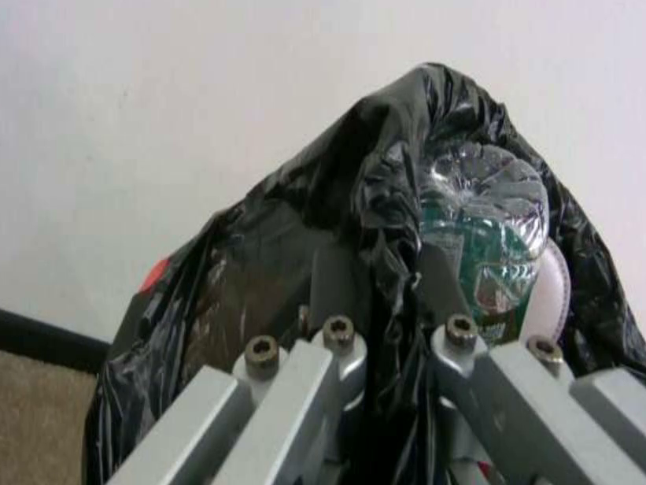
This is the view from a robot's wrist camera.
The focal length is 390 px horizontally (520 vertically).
Operator: How far does the spot at 318,49 lie from the point of view of this shot?
Robot: ~0.374 m
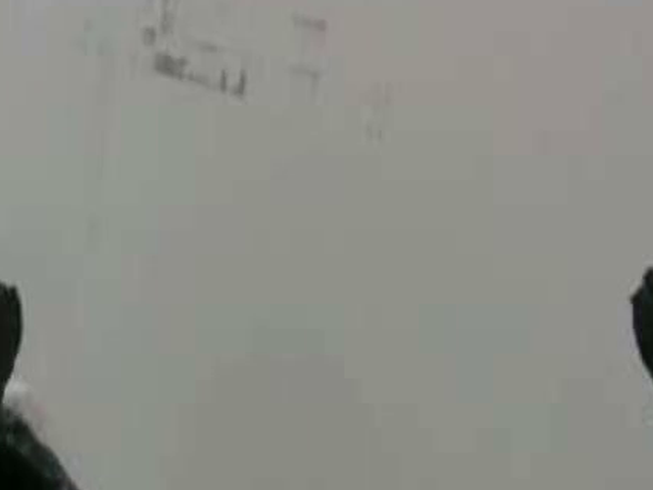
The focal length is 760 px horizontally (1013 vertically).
Operator: How far does the spot at 352,275 lie from the point of view of this shot?
Robot: ~0.474 m
